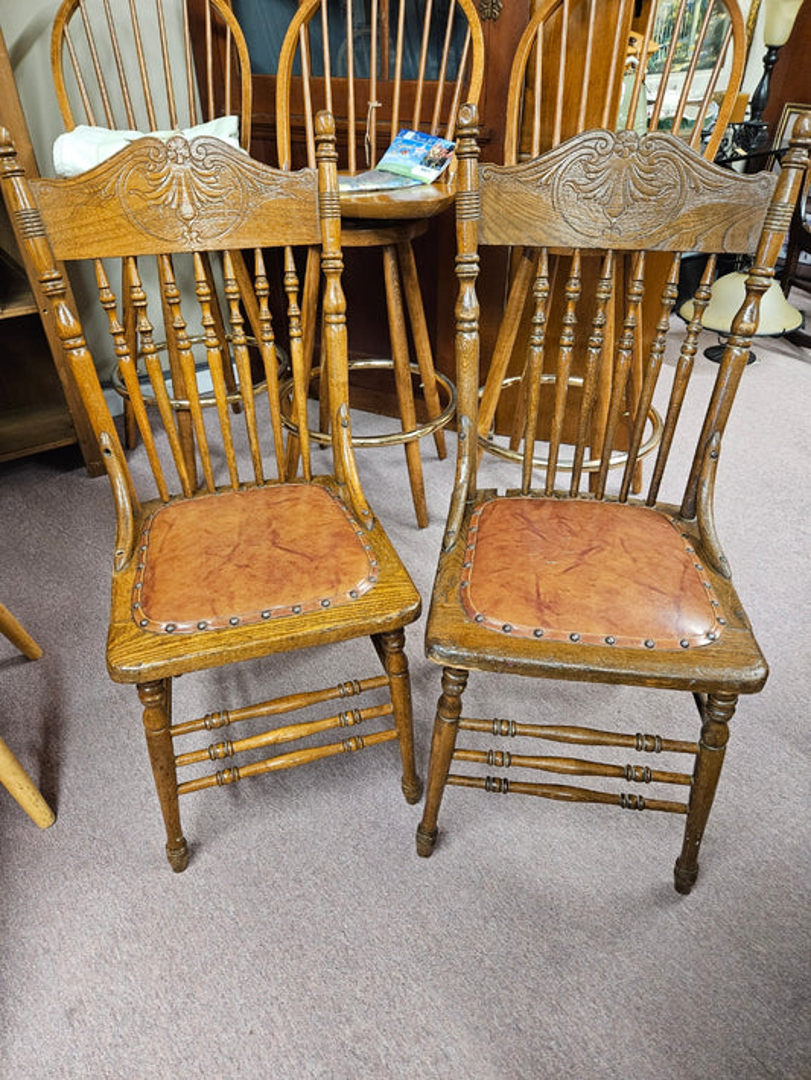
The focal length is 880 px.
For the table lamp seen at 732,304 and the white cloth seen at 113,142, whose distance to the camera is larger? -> the table lamp
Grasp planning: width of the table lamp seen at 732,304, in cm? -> 34.5 cm
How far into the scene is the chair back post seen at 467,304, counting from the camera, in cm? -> 107.7 cm
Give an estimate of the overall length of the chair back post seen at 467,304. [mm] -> 538 mm
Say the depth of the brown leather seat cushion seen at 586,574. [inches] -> 41.3 in
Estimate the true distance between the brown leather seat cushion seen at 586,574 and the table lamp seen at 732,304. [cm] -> 173.9 cm
